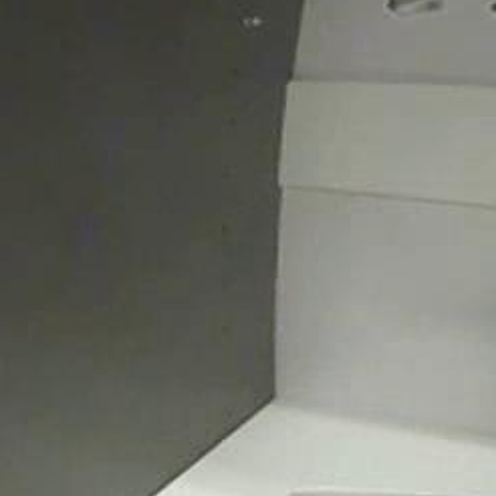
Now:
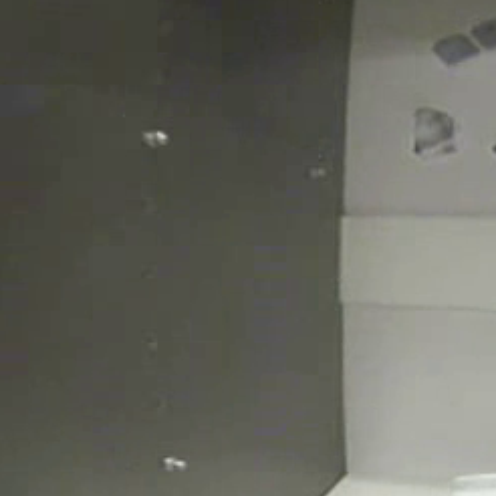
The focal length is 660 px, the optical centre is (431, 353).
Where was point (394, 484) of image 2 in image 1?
[329, 417]
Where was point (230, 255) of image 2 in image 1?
[100, 114]
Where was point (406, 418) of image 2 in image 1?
[352, 332]
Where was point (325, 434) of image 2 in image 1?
[246, 347]
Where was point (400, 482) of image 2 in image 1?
[337, 414]
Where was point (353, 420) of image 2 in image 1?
[286, 331]
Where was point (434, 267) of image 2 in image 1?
[403, 147]
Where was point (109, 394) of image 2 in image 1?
out of view
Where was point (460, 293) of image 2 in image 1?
[433, 182]
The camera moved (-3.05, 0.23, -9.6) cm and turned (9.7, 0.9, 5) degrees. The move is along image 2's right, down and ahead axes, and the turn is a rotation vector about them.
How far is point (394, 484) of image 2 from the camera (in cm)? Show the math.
Same point in image 1: (329, 417)
Lens distortion: too large to triangulate
Depth ≈ 48.1 cm
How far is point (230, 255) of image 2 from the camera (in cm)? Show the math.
Same point in image 1: (100, 114)
Lens distortion: too large to triangulate
Depth ≈ 30.6 cm
